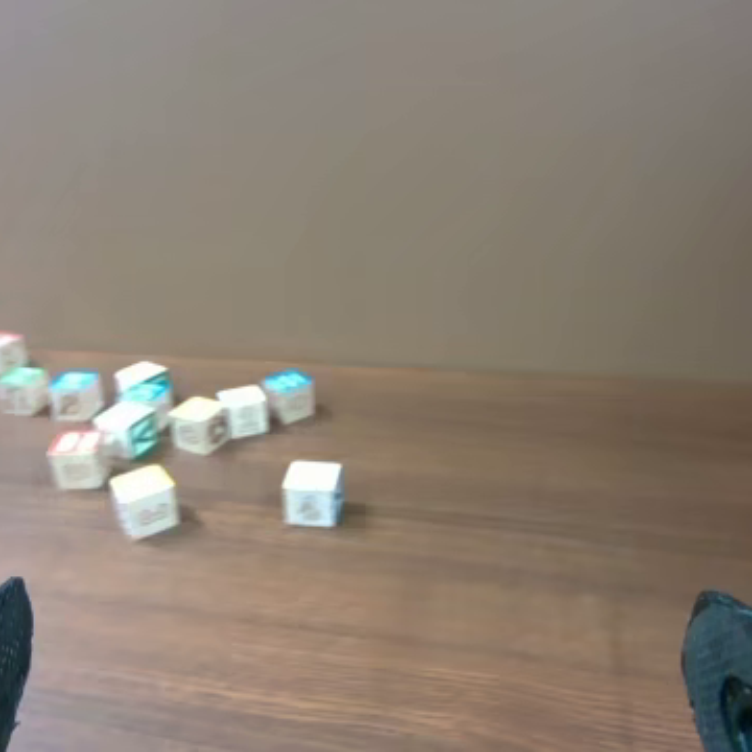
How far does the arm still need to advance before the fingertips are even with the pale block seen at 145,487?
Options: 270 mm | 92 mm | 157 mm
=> 270 mm
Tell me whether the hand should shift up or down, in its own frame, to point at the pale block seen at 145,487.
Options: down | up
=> down
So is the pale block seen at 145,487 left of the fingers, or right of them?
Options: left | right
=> left
